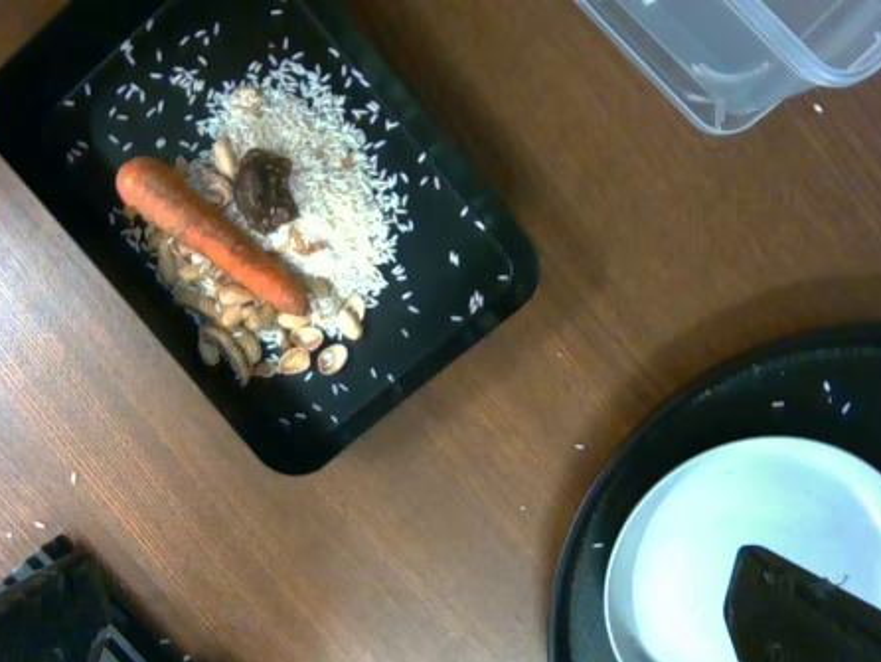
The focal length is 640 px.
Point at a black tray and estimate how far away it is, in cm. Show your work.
Pixel: (40, 115)
Edge pixels: (125, 297), (392, 74)
Apparent size = sqrt((392 - 125)**2 + (297 - 74)**2) = 348 px
True size ~ 19.2 cm
Depth = focal length * true size / apparent size = 640 * 19.2 / 348 = 35.3 cm
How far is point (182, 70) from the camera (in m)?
0.364
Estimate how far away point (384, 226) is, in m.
0.369
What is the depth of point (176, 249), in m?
0.366
